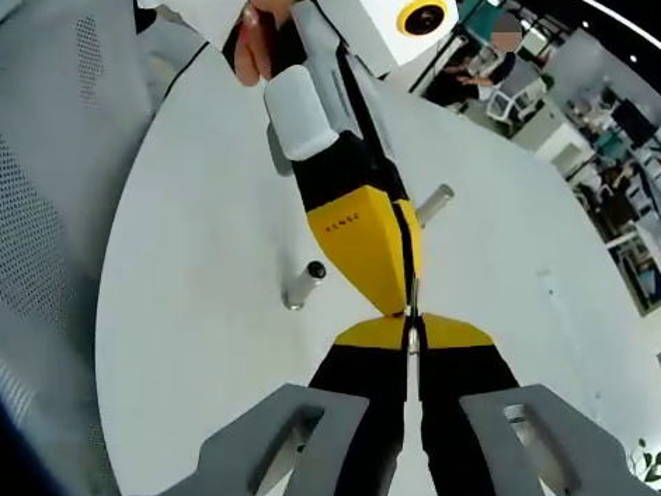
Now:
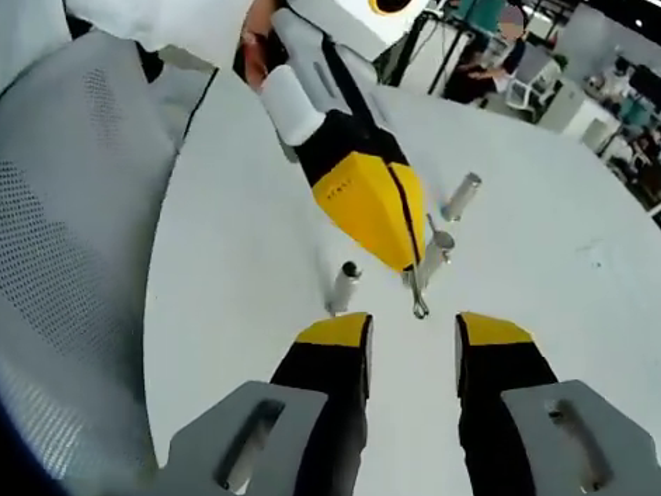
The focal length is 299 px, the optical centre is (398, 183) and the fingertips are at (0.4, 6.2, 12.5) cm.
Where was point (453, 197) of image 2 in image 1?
[423, 206]
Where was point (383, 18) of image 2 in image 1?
[406, 39]
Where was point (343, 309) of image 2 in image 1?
[300, 304]
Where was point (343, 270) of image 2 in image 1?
[308, 269]
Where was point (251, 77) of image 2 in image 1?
[239, 61]
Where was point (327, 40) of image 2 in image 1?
[342, 46]
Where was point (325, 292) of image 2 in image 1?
[284, 285]
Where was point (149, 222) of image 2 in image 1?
[116, 180]
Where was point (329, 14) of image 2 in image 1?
[352, 20]
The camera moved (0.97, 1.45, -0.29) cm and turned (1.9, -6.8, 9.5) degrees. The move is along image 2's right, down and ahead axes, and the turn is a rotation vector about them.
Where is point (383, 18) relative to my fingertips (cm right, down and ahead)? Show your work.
In image 1: (406, 39)
Lens distortion: too large to triangulate
Depth by eye ≈ 14.9 cm
Right of the camera ≈ -0.8 cm
Down from the camera ≈ -9.2 cm
From the fingertips = (right, down, depth) − fingertips = (-0.8, -9.2, 14.9) − (0.4, 6.2, 12.5) = (-1.2, -15.4, 2.4) cm
If I closed now, would that point be between the fingertips? no
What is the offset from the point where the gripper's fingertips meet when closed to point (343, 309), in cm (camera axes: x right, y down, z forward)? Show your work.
In image 1: (300, 304)
Lens distortion: too large to triangulate
Depth by eye ≈ 22.2 cm
Right of the camera ≈ -4.5 cm
Down from the camera ≈ 10.1 cm
From the fingertips = (right, down, depth) − fingertips = (-4.5, 10.1, 22.2) − (0.4, 6.2, 12.5) = (-4.9, 3.9, 9.7) cm
If I closed now, would that point be between the fingertips? no
